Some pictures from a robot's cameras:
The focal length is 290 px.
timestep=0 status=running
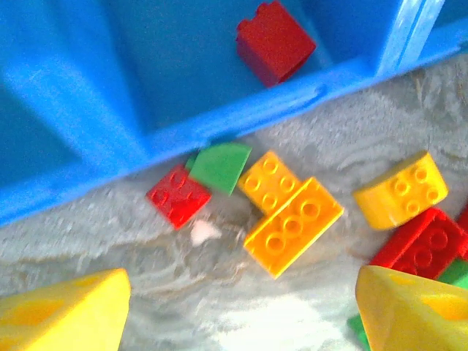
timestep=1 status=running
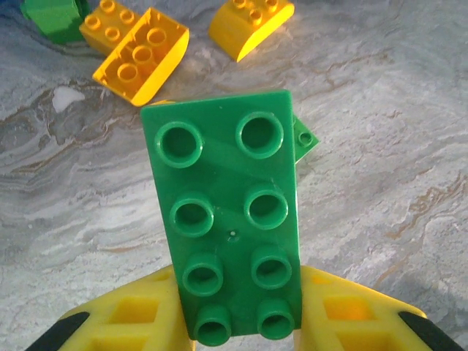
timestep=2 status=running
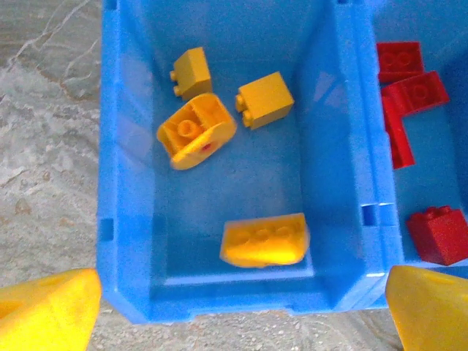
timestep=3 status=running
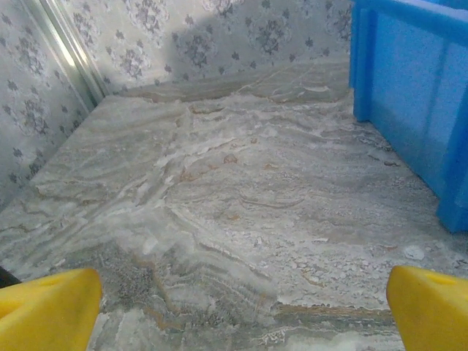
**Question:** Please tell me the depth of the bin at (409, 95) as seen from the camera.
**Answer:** Seen from the camera, the bin at (409, 95) lies at a depth of 194 mm.

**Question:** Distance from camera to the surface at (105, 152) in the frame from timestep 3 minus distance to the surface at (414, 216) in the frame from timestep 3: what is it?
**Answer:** The difference in camera distance, the surface at (105, 152) in the frame from timestep 3 minus the surface at (414, 216) in the frame from timestep 3, is 148 mm.

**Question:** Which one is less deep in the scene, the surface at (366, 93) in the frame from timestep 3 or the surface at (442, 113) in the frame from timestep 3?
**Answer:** Comparing the surface at (366, 93) in the frame from timestep 3 with the surface at (442, 113) in the frame from timestep 3, the nearer to the camera is the surface at (442, 113) in the frame from timestep 3.

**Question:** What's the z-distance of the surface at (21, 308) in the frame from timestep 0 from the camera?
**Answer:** The surface at (21, 308) in the frame from timestep 0 lies at roughly 68 mm from the camera.

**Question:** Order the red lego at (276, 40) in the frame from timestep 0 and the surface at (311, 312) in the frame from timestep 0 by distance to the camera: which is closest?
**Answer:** Of the red lego at (276, 40) in the frame from timestep 0 and the surface at (311, 312) in the frame from timestep 0, nearest the camera position is the red lego at (276, 40) in the frame from timestep 0.

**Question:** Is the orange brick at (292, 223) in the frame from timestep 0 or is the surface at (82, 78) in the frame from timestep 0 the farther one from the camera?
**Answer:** Comparing how far the orange brick at (292, 223) in the frame from timestep 0 and the surface at (82, 78) in the frame from timestep 0 are from the camera, the farther is the orange brick at (292, 223) in the frame from timestep 0.

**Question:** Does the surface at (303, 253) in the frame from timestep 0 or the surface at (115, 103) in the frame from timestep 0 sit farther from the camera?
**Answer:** Out of the surface at (303, 253) in the frame from timestep 0 and the surface at (115, 103) in the frame from timestep 0, the one further from the camera is the surface at (303, 253) in the frame from timestep 0.

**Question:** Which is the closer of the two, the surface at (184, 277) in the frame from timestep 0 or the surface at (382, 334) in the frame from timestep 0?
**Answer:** Between the surface at (184, 277) in the frame from timestep 0 and the surface at (382, 334) in the frame from timestep 0, the one more in the foreground is the surface at (382, 334) in the frame from timestep 0.

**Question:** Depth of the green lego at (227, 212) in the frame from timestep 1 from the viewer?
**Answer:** The green lego at (227, 212) in the frame from timestep 1 lies at roughly 63 mm from the camera.

